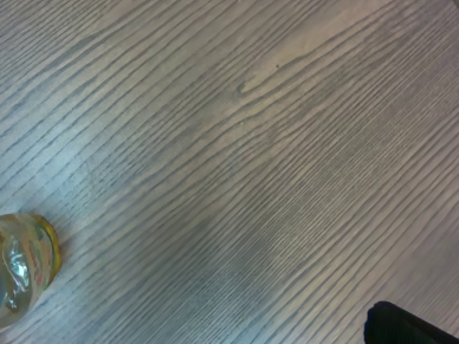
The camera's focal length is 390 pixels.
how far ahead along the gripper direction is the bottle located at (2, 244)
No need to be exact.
~4 inches
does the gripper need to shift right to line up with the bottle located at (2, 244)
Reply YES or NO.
NO
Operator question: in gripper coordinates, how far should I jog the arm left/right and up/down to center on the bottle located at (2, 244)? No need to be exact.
4 inches left; 2 inches down
